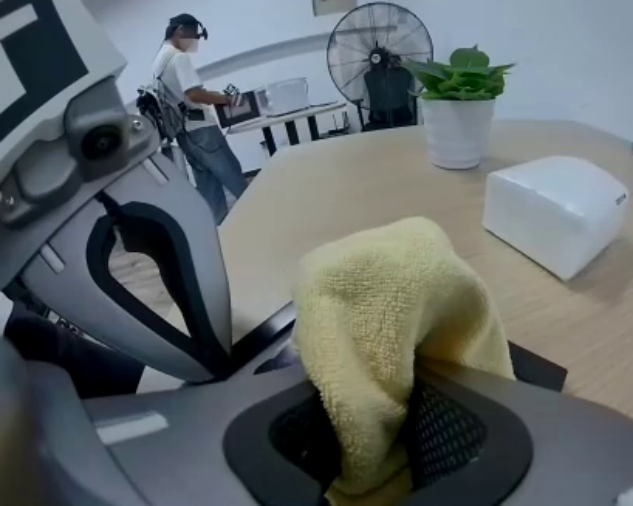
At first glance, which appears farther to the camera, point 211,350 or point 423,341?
point 211,350

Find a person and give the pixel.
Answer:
[192,104]

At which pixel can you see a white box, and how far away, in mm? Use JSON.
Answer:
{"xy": [559, 215], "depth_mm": 93}

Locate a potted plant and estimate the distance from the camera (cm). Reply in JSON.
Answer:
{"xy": [458, 110], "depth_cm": 21.7}

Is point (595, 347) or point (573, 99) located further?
point (573, 99)

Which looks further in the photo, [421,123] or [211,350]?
[421,123]

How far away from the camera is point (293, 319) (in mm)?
147

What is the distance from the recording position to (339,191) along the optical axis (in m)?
0.304

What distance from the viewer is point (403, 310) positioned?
75 mm

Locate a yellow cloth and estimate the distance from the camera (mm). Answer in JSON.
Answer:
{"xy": [393, 305], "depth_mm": 76}

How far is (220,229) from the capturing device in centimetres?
31.0

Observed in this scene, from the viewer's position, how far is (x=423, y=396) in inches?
2.92

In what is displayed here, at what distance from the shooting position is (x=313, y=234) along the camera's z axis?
23.7 cm

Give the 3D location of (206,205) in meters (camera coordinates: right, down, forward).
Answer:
(-0.061, -0.025, 0.128)

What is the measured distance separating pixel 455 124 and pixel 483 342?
27.2 cm

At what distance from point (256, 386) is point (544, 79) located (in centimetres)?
121.0

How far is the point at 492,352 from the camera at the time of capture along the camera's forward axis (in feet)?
0.268

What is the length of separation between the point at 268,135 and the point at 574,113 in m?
2.110

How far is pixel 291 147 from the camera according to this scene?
23.44 inches

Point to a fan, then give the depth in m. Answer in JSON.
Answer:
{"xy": [378, 48], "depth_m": 1.394}

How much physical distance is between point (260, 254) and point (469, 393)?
8.23 inches

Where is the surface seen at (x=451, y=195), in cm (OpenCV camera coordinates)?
(14.8, -6.5, 22.7)
